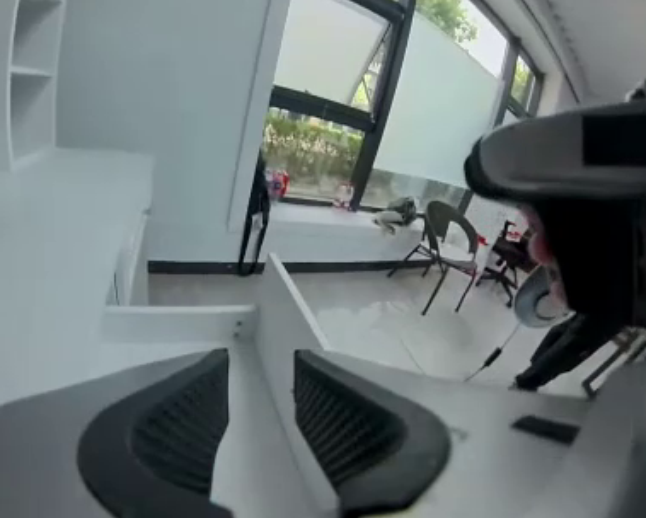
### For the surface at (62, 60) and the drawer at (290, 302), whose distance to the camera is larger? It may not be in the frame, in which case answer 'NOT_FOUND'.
surface at (62, 60)

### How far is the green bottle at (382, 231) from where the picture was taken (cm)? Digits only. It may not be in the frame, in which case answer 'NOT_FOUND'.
NOT_FOUND

